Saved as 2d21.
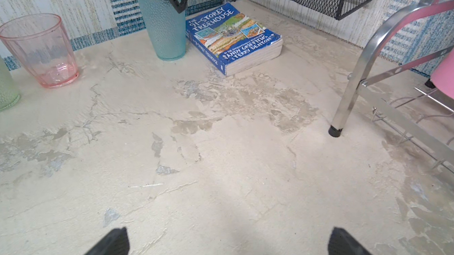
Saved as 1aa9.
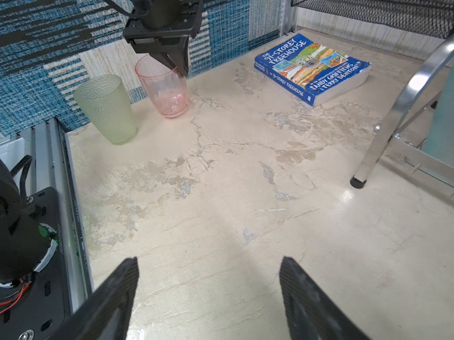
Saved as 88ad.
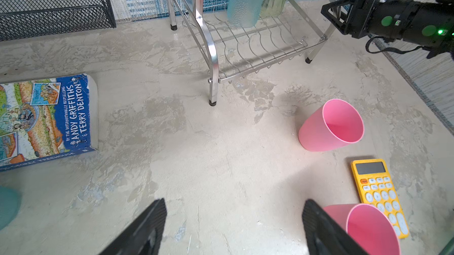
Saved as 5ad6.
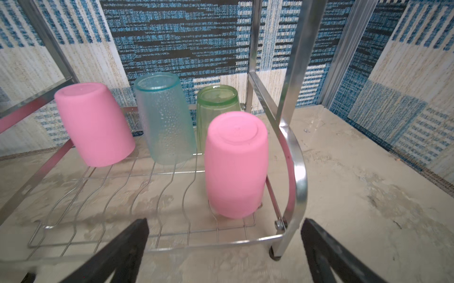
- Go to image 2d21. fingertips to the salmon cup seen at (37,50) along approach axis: 282 mm.
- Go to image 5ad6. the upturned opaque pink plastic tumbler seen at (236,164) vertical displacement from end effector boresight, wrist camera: Up: 5 mm.
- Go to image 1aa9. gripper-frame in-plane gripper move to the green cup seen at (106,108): Left: 156 mm / up: 5 mm.
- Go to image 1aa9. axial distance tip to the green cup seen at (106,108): 257 mm.
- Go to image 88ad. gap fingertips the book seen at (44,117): 364 mm.
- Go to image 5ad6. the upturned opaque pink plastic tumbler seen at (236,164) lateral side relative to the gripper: Right.
